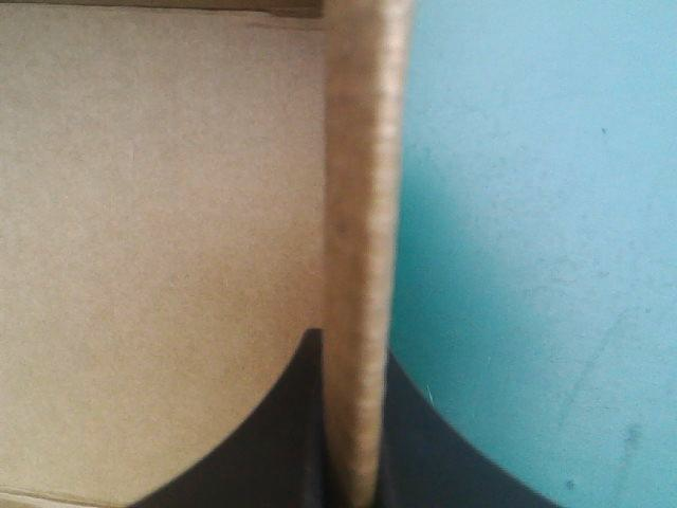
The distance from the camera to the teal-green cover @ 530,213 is 263 millimetres.
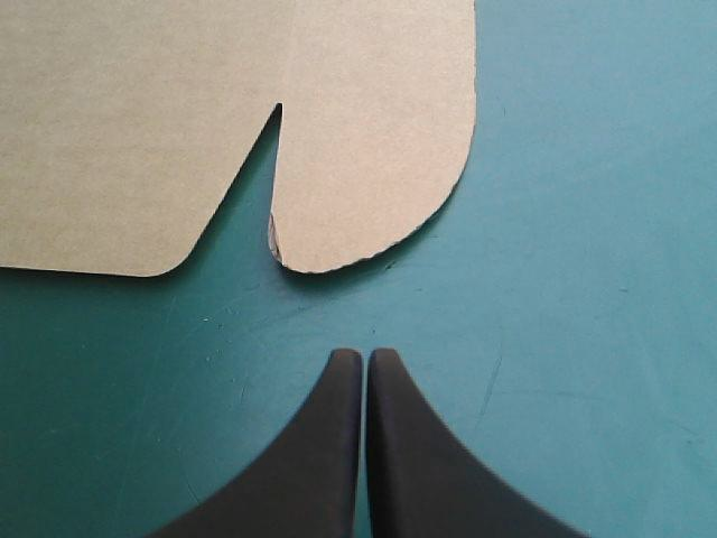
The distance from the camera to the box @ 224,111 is 248 millimetres.
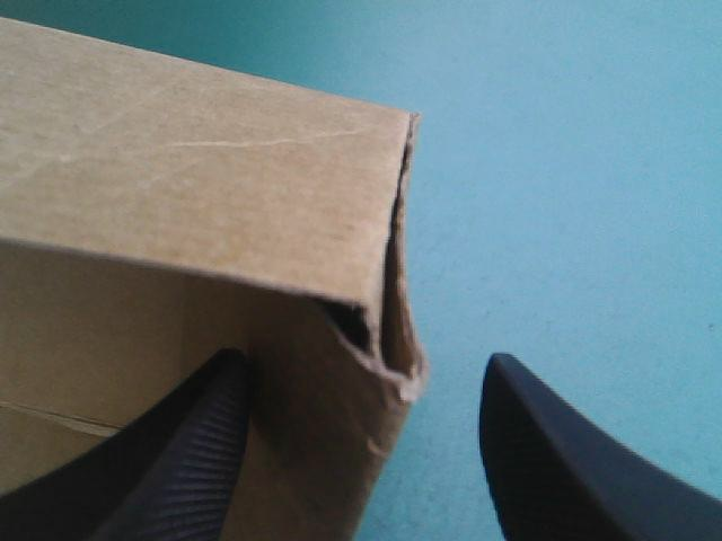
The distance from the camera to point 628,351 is 284 millimetres.
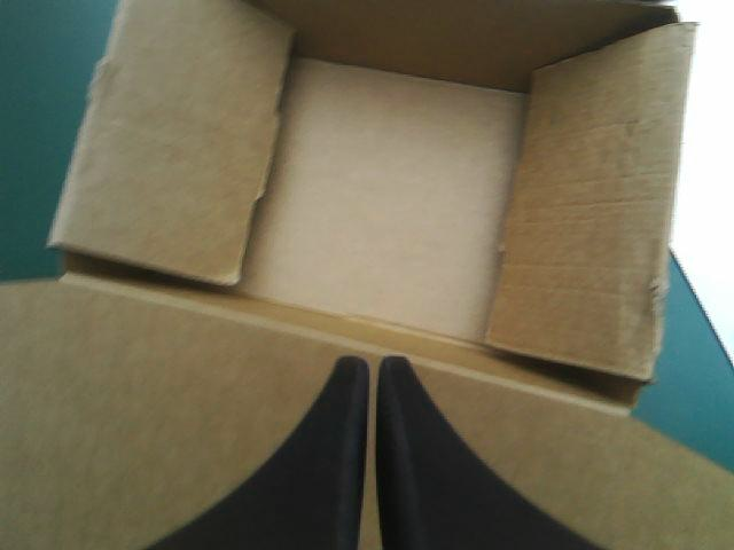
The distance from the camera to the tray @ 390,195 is 384 millimetres.
